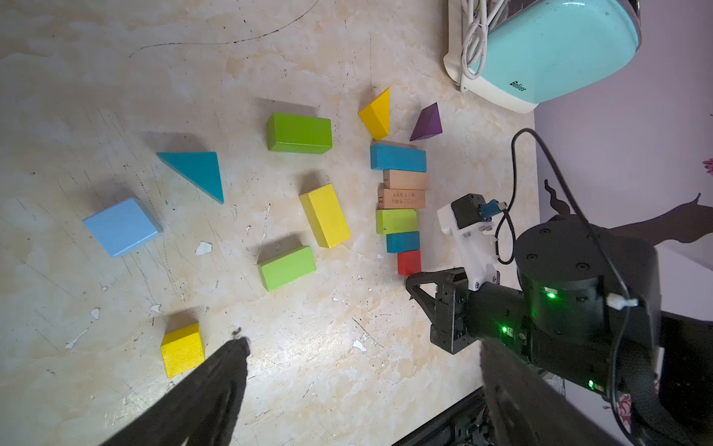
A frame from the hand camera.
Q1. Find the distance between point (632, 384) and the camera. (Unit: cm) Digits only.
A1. 15.8

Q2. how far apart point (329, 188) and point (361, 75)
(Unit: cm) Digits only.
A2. 16.2

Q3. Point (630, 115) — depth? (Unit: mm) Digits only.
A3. 514

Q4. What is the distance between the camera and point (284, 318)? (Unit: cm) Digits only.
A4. 26.1

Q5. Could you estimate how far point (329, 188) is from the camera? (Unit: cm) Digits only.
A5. 26.2

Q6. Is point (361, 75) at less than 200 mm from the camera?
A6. No.

